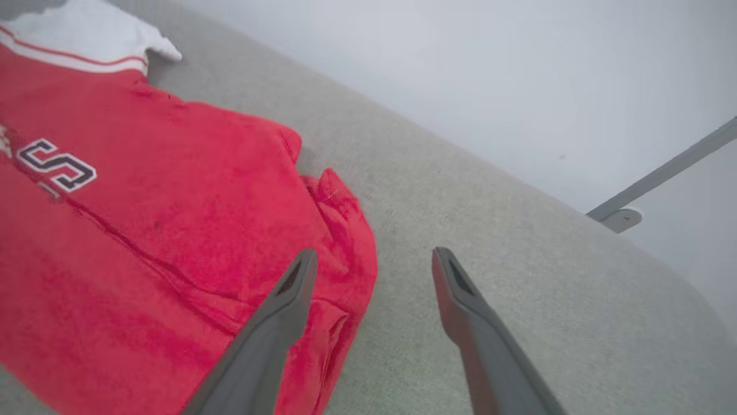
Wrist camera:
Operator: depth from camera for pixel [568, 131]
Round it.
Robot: 40 cm
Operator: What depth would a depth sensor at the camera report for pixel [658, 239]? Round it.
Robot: 50 cm
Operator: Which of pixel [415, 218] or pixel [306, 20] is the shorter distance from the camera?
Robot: pixel [415, 218]
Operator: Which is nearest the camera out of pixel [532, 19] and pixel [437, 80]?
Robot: pixel [532, 19]
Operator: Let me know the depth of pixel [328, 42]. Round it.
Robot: 45 cm
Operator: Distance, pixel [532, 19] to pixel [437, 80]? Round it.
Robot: 14 cm
